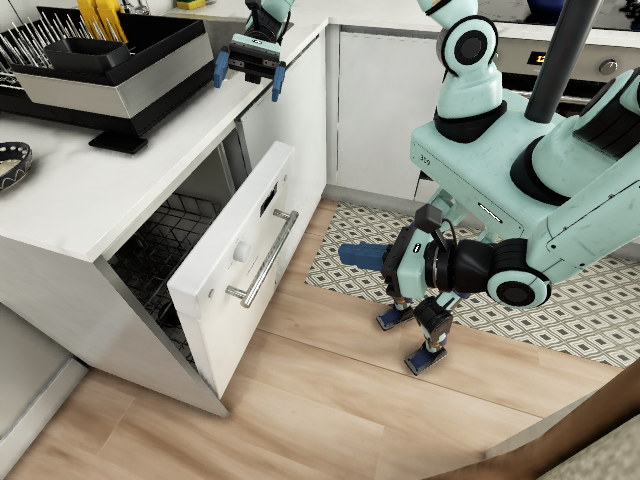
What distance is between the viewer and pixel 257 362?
127.8cm

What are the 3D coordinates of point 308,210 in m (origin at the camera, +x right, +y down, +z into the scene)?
(-0.053, -0.136, 1.535)

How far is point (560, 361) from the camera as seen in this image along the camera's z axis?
1255 millimetres

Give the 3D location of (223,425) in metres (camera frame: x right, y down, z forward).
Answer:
(-0.329, 0.632, 1.135)

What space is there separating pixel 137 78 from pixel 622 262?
2.018m

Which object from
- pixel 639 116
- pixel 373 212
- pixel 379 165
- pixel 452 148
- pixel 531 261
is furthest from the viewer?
pixel 373 212

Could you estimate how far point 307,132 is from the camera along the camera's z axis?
1.283 metres

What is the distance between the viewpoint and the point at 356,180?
167.0cm

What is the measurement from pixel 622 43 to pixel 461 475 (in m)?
1.235

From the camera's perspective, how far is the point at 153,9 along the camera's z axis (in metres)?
1.193

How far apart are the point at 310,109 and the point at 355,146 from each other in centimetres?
34.4

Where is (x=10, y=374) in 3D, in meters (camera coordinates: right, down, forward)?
(-0.938, 0.408, 1.010)

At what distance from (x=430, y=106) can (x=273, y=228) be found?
832mm

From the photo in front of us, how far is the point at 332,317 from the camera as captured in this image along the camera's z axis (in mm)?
1398

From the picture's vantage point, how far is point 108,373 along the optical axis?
1.262 m

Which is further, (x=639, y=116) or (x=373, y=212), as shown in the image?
(x=373, y=212)

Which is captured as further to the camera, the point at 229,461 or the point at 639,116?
the point at 229,461

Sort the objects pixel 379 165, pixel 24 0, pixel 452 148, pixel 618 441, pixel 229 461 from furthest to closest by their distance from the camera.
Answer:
pixel 379 165 → pixel 229 461 → pixel 24 0 → pixel 452 148 → pixel 618 441

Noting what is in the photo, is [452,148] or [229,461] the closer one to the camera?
[452,148]

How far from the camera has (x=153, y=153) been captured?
2.047 ft

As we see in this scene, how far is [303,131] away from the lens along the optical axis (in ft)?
4.062

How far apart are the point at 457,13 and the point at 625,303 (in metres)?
1.461

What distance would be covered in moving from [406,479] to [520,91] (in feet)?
4.266
